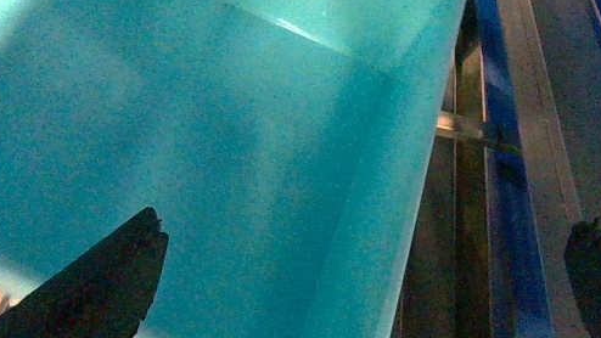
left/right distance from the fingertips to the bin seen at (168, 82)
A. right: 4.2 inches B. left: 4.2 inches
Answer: B. left: 4.2 inches
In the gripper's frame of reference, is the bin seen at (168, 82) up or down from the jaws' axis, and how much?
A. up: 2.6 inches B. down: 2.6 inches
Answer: B. down: 2.6 inches
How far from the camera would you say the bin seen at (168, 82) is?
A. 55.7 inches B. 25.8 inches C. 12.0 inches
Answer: C. 12.0 inches
